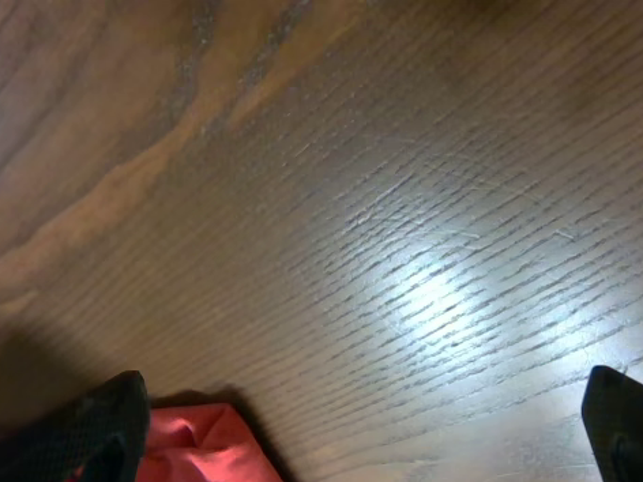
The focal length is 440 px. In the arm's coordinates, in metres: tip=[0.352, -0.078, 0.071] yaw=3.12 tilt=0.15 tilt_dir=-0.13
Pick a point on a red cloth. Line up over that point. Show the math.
Red cloth: at (205, 455)
Spot straight below the gripper: (396, 249)
Offset right in the picture: about -0.092 m
Offset up in the picture: about -0.114 m
Picture right, in the arm's axes = (cos(yaw), sin(yaw)) = (cos(3.12), sin(3.12)) = (-1.000, 0.022)
Picture up, in the arm's axes = (-sin(yaw), cos(yaw)) = (-0.022, -1.000)
Move = offset right * picture right + offset up * picture up = -0.092 * (-1.000, 0.022) + (-0.114) * (-0.022, -1.000) = (0.095, 0.112) m
Target = tip + move = (0.352, -0.078) + (0.095, 0.112) = (0.447, 0.034) m
Distance to move = sqrt(0.095^2 + 0.112^2) = 0.147 m
Lined up before moving (within 0.02 m)? 0.147 >= 0.02, so no
